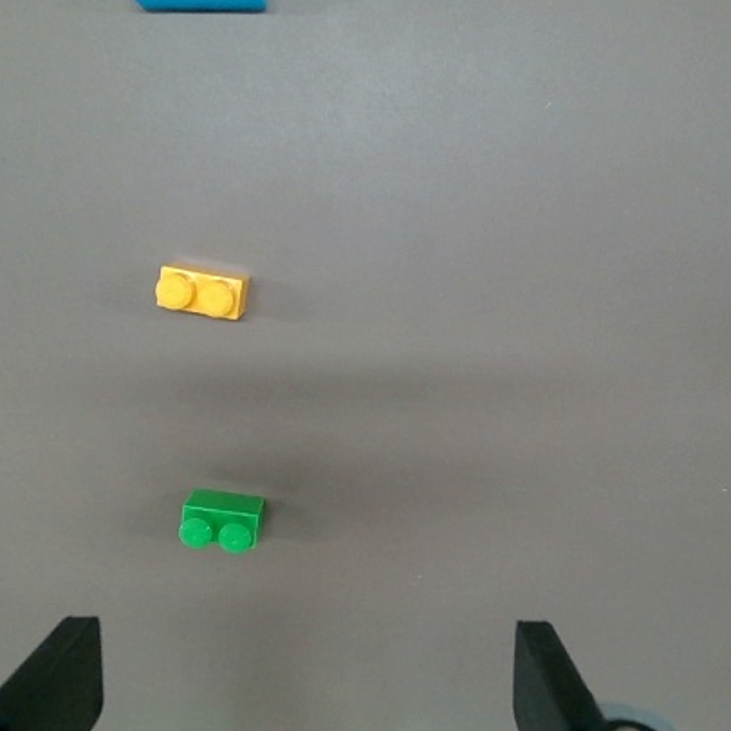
**Left or right: which way must the jaws travel to line up with the green two-stud brick?**
left

**Left or right: which way must the jaws travel to line up with the yellow block?**
left

**Along the approach axis only, how far from the fingertips to the green two-stud brick?**
~40.5 cm

**depth of the yellow block**
~53.1 cm

